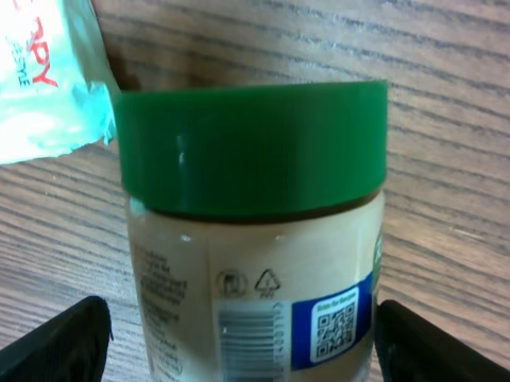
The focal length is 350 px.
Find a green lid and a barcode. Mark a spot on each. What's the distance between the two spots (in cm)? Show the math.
Green lid: pixel (258, 152), depth ≈ 6.2 cm
Barcode: pixel (253, 323), depth ≈ 6.8 cm
Difference in the image plane ≈ 3.3 cm
Depth difference = 6.8 - 6.2 = 0.6 cm
Total distance = √(difference in the image plane² + depth difference²) = √(3.3² + 0.6²) = 3.4 cm
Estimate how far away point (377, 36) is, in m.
0.115
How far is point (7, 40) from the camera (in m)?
0.089
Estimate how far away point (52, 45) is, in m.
0.090
